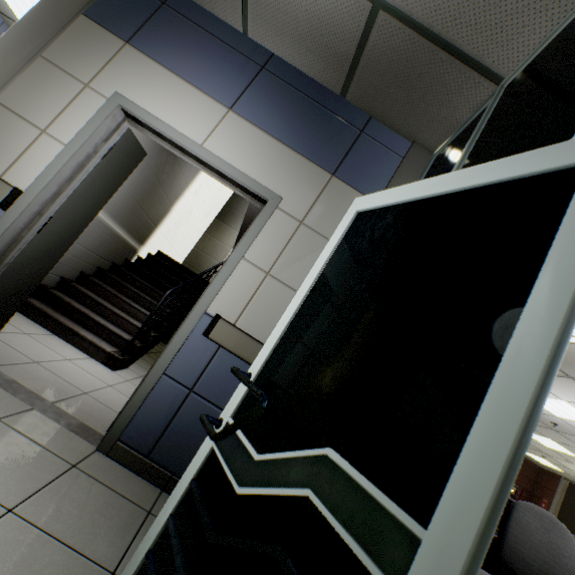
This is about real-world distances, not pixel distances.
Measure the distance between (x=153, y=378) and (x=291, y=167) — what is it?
192 centimetres

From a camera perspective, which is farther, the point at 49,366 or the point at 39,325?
the point at 39,325

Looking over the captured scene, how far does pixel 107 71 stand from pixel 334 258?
2.56m

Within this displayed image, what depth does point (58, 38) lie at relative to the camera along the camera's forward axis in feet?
8.49

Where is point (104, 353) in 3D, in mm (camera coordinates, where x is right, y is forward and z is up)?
(-2153, 3793, -780)

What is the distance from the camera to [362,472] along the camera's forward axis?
0.76 metres

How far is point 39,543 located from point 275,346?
3.95 feet

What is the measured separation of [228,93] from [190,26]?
2.30ft

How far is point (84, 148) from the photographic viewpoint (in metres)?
2.46

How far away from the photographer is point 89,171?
2.64 metres

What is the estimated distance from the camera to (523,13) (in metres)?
1.70

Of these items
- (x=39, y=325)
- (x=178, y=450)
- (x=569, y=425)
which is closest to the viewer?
(x=178, y=450)

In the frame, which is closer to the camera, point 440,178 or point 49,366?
point 440,178

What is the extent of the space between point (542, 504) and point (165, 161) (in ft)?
59.5

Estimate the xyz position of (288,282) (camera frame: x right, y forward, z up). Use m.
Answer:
(0.01, 2.46, 0.04)

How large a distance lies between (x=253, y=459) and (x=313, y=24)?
9.37 feet

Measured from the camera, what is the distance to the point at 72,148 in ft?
7.90

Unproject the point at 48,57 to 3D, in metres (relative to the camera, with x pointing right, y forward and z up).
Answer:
(-1.88, 2.55, 1.81)

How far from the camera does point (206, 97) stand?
104 inches

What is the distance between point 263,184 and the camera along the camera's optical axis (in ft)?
8.46

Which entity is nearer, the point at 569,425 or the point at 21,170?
the point at 21,170

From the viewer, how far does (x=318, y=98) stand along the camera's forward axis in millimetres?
2779

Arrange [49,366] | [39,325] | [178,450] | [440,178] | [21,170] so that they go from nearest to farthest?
[440,178]
[178,450]
[21,170]
[49,366]
[39,325]
